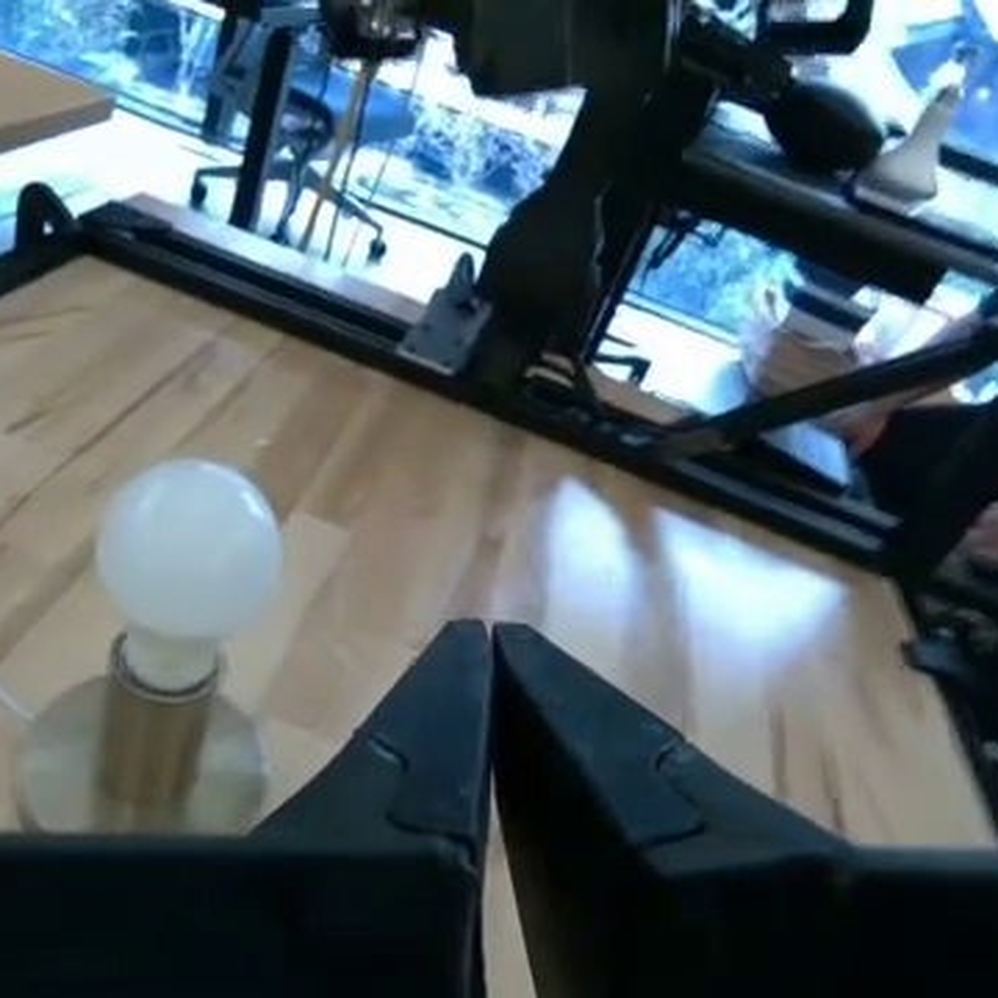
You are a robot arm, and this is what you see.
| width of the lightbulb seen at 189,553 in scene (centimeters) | 5.5 |
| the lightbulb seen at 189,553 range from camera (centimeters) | 27.2 |
